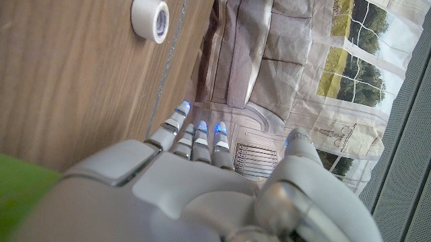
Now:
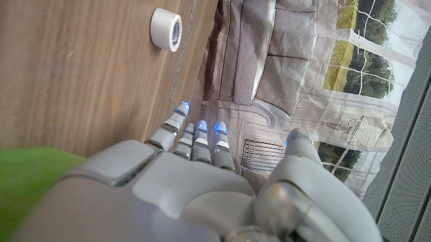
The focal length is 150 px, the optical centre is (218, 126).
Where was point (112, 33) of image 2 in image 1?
[77, 9]
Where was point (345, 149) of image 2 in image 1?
[337, 156]
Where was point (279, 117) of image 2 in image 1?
[273, 122]
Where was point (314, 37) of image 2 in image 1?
[309, 43]
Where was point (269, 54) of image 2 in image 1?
[264, 57]
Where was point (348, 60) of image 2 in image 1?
[342, 67]
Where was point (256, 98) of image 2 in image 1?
[250, 101]
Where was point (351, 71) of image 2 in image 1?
[344, 78]
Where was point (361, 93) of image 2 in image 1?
[354, 101]
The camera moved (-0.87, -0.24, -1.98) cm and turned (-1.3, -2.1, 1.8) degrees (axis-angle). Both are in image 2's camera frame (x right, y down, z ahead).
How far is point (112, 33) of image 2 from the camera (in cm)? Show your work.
Match in image 1: (77, 9)
Lens distortion: small, but non-square pixels can throw off triangulation
Depth ~ 13.0 cm
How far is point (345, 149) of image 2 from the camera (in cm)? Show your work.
Match in image 1: (337, 156)
Lens distortion: small
Without the rotation = (337, 156) rotated by (1.3, 2.1, -1.8) degrees = (347, 149)
Shift in x = 347 - 345 = 2 px, too small to triangulate
Depth ~ 59.5 cm
